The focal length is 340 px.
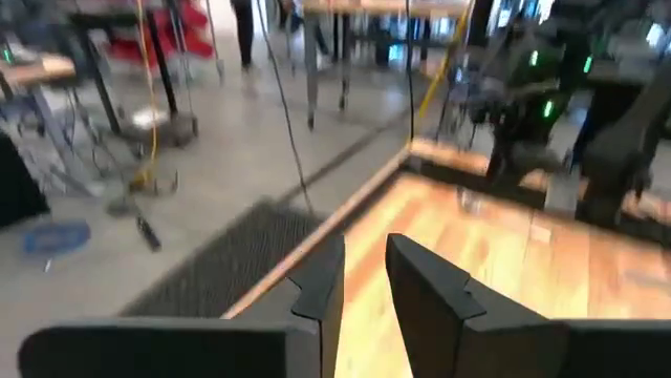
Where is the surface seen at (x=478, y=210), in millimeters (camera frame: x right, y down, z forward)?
(268, 34, 646)

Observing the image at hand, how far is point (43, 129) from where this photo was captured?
2188 mm

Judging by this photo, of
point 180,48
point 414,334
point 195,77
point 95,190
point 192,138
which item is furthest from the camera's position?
point 195,77

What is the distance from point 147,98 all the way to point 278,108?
1302 millimetres

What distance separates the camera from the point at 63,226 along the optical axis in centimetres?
186.9

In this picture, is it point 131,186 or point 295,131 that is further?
point 295,131

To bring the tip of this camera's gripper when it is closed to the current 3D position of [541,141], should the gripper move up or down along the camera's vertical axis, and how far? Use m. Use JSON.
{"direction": "up", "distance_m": 0.085}

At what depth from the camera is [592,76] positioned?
29.90 inches

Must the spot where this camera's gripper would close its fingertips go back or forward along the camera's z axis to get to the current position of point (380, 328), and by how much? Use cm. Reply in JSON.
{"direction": "forward", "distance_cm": 32.3}

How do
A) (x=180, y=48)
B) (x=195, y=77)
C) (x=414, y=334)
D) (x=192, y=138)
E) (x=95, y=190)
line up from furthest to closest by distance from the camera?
(x=195, y=77) → (x=180, y=48) → (x=192, y=138) → (x=95, y=190) → (x=414, y=334)

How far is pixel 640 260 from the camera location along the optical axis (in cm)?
53.4

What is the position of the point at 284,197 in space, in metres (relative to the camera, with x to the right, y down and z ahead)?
(-0.331, 0.033, 2.104)

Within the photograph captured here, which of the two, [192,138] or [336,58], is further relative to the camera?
[336,58]

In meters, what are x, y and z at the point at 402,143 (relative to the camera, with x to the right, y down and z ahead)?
(0.519, -0.400, 2.766)

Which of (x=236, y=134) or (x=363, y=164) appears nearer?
(x=363, y=164)

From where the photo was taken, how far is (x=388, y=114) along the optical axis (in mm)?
3284

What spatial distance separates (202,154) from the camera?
2581 millimetres

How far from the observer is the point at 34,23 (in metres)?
2.079

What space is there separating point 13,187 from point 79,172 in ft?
1.360

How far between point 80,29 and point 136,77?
69.20 inches

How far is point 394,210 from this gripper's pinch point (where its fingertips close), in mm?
546

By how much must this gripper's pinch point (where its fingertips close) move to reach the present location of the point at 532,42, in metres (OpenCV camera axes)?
(0.199, -0.181, 0.254)

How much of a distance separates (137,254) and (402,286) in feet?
6.266

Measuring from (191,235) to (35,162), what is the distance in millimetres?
1188

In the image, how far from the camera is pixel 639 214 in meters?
0.604

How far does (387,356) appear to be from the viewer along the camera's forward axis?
40.1 centimetres

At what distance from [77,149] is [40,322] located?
1714 mm
